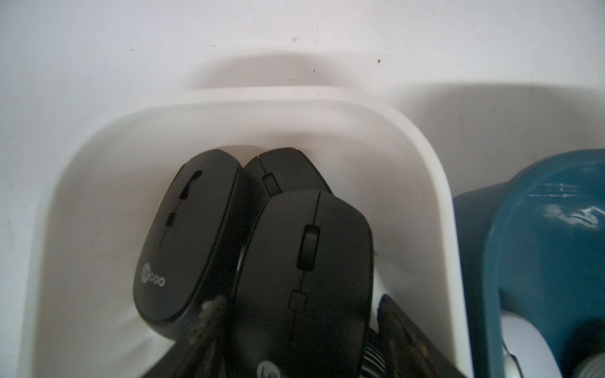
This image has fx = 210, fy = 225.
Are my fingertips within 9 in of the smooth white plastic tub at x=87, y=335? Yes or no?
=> yes
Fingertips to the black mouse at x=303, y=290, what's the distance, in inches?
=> 0.7 in
